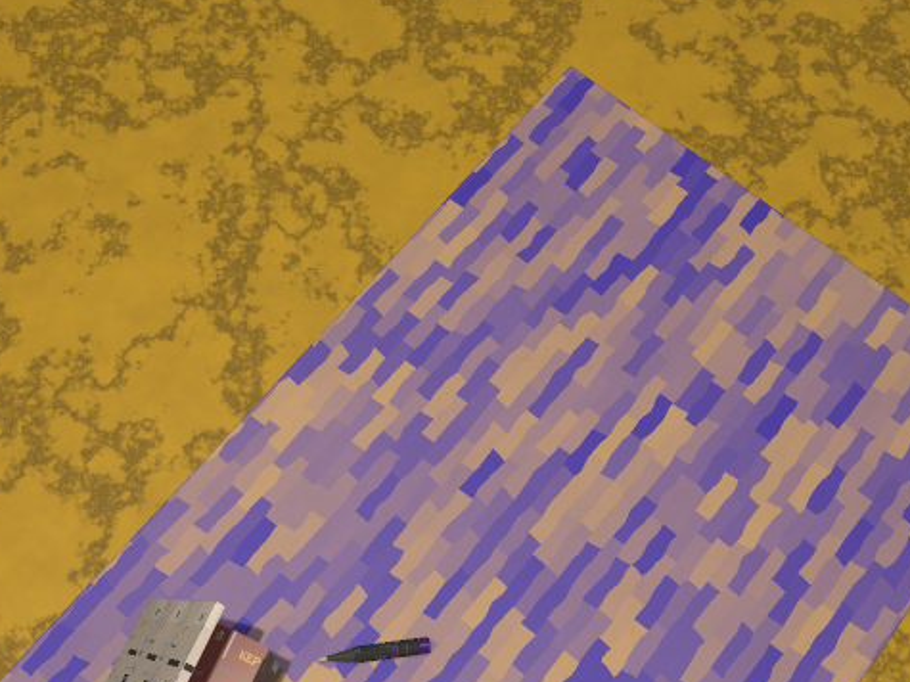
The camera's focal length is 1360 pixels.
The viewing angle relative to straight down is 20°.
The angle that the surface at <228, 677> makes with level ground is 0°.
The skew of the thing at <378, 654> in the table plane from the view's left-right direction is 8°.
